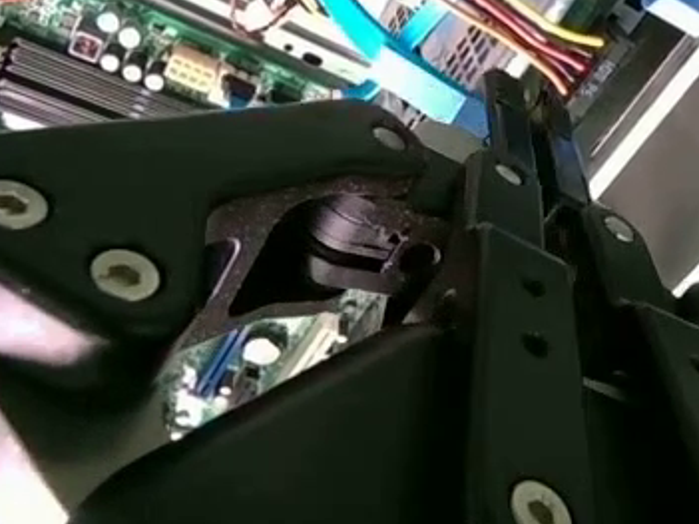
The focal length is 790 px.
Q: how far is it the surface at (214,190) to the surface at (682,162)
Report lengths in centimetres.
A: ~23.2 centimetres
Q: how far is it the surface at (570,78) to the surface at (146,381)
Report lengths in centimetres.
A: ~14.4 centimetres
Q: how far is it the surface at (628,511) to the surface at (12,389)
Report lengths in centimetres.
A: ~5.9 centimetres
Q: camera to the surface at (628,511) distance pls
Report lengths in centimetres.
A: ~7.9 centimetres
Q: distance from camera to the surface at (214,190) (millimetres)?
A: ~89 millimetres
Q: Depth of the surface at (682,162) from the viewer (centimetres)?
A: ~27.4 centimetres
